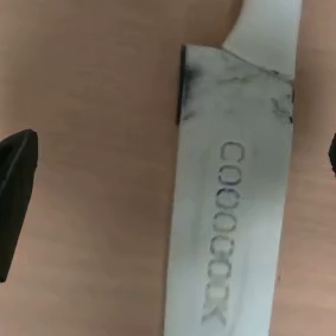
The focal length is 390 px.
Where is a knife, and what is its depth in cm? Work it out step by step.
Location: (238, 235)
Edges: (178, 141), (291, 154)
Apparent size = √((291 − 178)² + (154 − 141)²) = 114 px
Physical size ≈ 4.5 cm
Distance = focal length × physical size / apparent size = 390 × 4.5 / 114 = 15.4 cm
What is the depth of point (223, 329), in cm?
15.7
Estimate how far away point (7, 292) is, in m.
0.163
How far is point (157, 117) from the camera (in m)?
0.167
